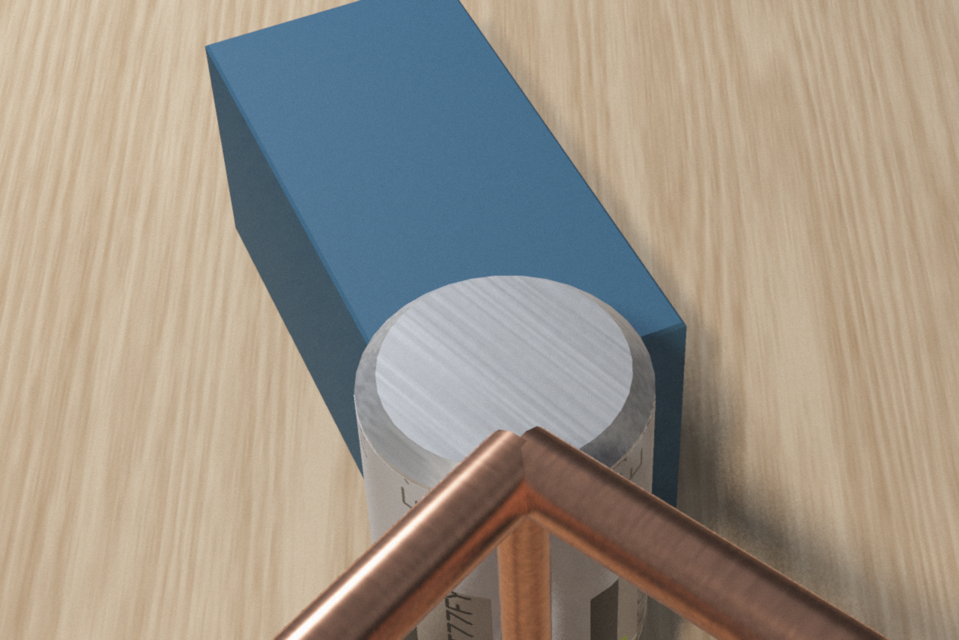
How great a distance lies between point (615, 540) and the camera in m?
0.274

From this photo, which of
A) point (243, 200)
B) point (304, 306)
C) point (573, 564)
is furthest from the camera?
point (243, 200)

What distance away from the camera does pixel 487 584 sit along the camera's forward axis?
14.27 inches

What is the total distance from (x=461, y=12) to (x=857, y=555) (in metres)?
0.171

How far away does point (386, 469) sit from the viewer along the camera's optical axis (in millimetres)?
354

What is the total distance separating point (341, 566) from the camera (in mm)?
498

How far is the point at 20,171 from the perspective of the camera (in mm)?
599

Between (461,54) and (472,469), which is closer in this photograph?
(472,469)

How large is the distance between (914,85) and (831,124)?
0.031 m

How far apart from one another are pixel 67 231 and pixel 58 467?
8.6cm

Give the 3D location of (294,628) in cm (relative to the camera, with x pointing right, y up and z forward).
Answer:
(-2.4, -4.0, 26.4)

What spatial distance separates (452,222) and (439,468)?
14.3cm

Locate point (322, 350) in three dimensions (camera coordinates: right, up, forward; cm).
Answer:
(-3.9, -0.8, 51.2)

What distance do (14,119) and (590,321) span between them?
300 mm

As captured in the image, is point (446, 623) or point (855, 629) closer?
point (855, 629)

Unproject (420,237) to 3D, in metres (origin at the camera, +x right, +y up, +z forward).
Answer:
(-0.014, 0.019, 0.479)

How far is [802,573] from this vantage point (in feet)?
1.613

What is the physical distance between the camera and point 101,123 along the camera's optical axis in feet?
2.009

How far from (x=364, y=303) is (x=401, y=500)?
115mm

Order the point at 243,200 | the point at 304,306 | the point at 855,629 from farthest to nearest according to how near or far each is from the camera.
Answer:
the point at 243,200 → the point at 304,306 → the point at 855,629

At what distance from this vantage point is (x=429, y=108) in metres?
0.510

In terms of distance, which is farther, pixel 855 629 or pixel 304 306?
pixel 304 306

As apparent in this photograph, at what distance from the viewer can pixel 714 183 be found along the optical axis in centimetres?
58.5
